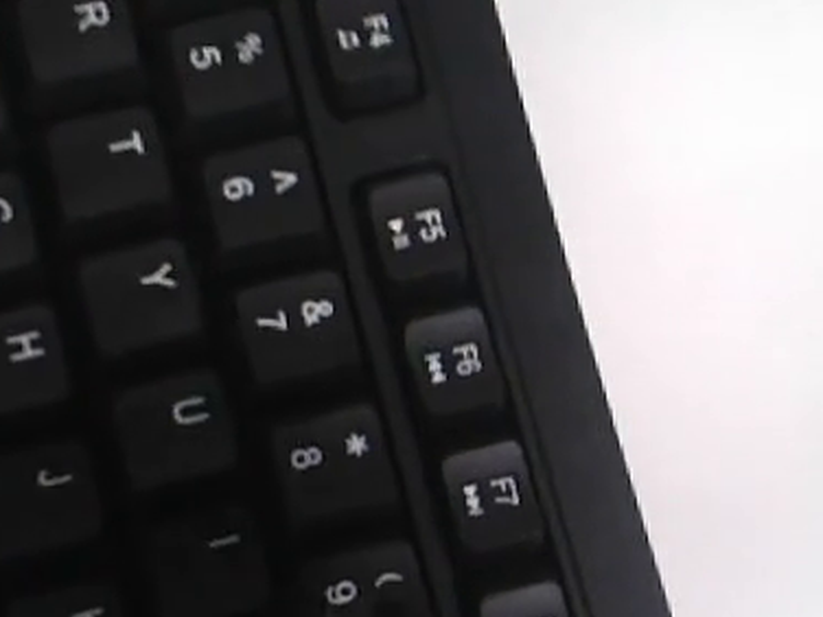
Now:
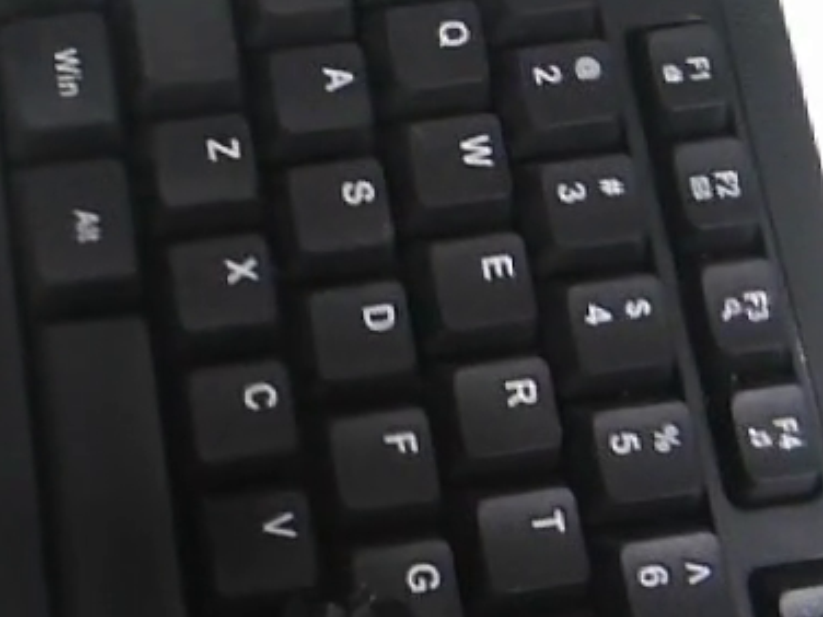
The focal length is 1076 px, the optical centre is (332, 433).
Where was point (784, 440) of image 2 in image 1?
[377, 31]
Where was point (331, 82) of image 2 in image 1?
out of view
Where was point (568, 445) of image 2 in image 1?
[154, 63]
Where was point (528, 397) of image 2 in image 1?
[98, 10]
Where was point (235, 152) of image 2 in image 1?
out of view
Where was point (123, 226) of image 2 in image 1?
out of view
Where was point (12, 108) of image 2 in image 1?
out of view
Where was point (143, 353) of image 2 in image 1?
out of view
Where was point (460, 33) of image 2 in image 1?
out of view
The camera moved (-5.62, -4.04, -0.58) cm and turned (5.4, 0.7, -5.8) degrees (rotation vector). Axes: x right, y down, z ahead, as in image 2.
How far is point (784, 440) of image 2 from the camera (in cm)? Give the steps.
In image 1: (377, 31)
Lens distortion: small
Corrected for the turn = (377, 31) rotated by (-5.4, -0.7, 5.8) degrees = (397, 149)
Disparity in x = 397 − 784 = -387 px
Pixels from centre = 397 − 332 = 65 px
Depth = (focal length × move right − pixels from centre × move ahead) ÷ disparity = (1076 × (-5.62) − 65 × (-0.58)) ÷ (-387) = (-6047.12 − (-37.7)) ÷ (-387) = -6009.42 ÷ (-387) = 15.5 cm
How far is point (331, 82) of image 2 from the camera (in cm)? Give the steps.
In image 1: out of view, so can't triangulate
Depth by eye ≈ 16.3 cm
